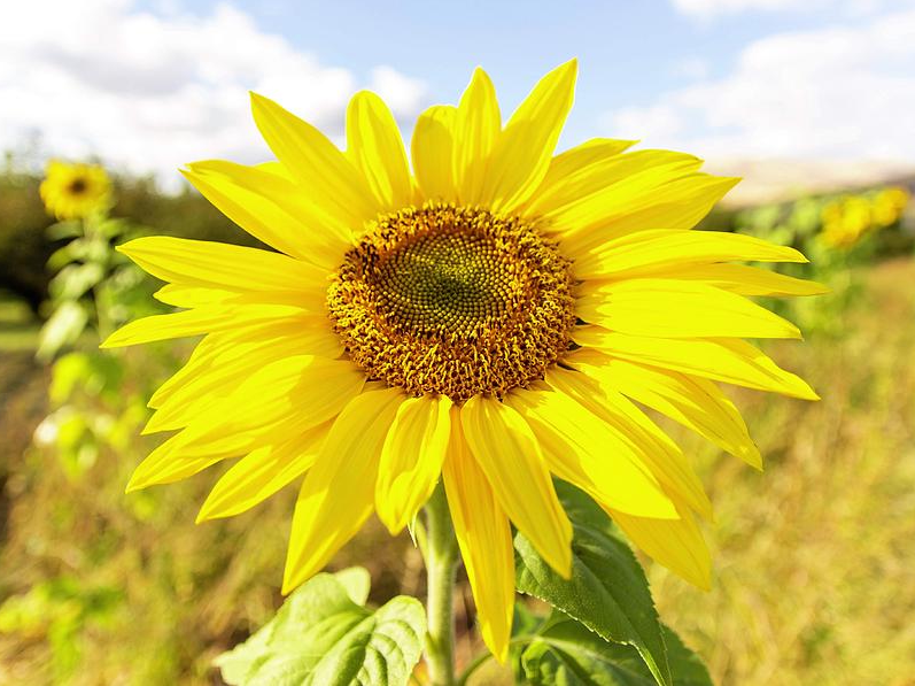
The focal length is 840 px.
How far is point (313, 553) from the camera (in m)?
0.194
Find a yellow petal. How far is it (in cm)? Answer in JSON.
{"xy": [482, 541], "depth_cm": 20.5}
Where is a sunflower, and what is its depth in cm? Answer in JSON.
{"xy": [459, 331], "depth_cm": 25.2}
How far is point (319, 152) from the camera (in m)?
0.243
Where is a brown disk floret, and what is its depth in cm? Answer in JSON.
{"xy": [452, 301], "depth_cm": 26.4}
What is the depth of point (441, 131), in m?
0.262
